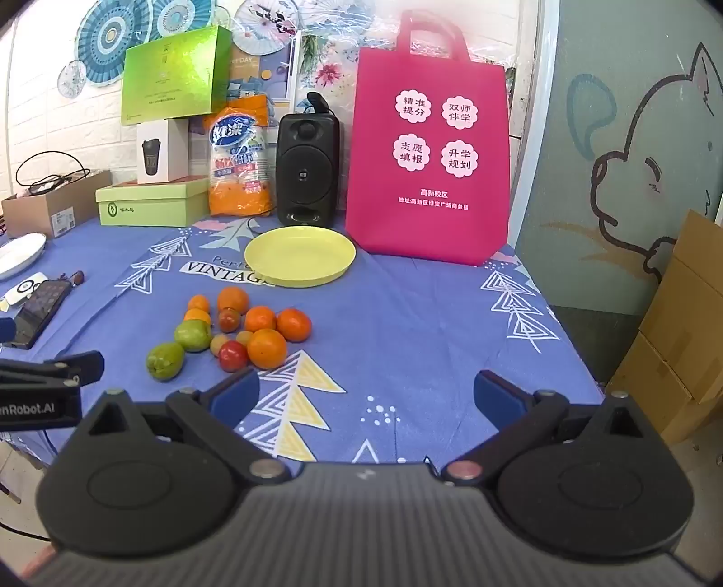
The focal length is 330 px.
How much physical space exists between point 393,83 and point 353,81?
0.435ft

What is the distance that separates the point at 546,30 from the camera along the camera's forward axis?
1.650ft

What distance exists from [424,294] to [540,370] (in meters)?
0.21

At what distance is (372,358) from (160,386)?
0.24 m

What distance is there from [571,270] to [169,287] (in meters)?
0.96

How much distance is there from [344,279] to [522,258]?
54.0 cm

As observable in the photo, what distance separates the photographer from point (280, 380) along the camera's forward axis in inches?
12.62

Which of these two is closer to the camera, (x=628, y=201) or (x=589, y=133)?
(x=589, y=133)

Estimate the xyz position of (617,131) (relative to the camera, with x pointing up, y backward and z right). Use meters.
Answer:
(0.414, -0.618, 0.663)

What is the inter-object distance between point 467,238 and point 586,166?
17.78 inches

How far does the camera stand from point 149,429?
61mm

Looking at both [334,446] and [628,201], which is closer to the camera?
[334,446]

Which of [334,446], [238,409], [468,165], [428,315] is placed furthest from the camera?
[468,165]

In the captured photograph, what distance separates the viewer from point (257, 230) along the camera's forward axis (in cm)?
64.5

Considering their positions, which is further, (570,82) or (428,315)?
(570,82)

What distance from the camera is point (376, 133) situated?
0.56 meters

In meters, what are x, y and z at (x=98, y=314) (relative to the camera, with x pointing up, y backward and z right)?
(-0.035, -0.368, -0.379)

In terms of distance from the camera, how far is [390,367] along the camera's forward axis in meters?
0.36

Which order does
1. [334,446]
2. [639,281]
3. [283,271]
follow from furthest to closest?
1. [639,281]
2. [283,271]
3. [334,446]

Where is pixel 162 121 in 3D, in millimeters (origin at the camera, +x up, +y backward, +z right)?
(373, -580, -447)

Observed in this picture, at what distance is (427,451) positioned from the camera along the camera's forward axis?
264 mm

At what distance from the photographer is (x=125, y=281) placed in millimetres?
450

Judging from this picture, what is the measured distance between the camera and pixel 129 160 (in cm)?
72.0
